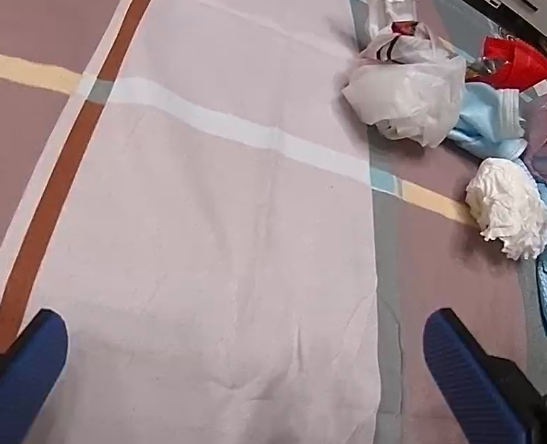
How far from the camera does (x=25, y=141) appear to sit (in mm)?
160

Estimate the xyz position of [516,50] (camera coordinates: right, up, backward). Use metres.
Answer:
(0.185, 0.124, -0.273)

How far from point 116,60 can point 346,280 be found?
0.513 feet

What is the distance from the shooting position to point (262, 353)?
16.5 cm

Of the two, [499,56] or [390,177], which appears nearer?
[390,177]

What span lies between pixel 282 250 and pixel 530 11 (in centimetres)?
227.3

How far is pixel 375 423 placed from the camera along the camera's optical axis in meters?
0.17

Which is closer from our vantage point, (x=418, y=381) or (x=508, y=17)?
(x=418, y=381)

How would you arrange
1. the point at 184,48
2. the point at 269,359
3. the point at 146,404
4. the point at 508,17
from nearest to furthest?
the point at 146,404 < the point at 269,359 < the point at 184,48 < the point at 508,17

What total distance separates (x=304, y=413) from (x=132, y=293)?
8.1 cm

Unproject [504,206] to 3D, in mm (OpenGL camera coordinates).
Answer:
(137, 7, -233)

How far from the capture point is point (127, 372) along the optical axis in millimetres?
140

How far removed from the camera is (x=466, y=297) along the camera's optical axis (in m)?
0.23

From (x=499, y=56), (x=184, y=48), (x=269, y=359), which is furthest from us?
(x=499, y=56)

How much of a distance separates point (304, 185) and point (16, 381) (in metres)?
0.16

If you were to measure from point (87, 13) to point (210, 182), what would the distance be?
124 millimetres

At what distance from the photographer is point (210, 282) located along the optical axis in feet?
0.56

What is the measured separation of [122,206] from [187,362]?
0.218 feet

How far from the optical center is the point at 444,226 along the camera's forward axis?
0.811 feet

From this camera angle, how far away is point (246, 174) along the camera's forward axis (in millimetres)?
201

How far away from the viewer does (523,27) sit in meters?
1.89

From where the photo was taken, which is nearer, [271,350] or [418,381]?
[271,350]

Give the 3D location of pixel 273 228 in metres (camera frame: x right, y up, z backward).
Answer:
(0.000, -0.003, -0.194)
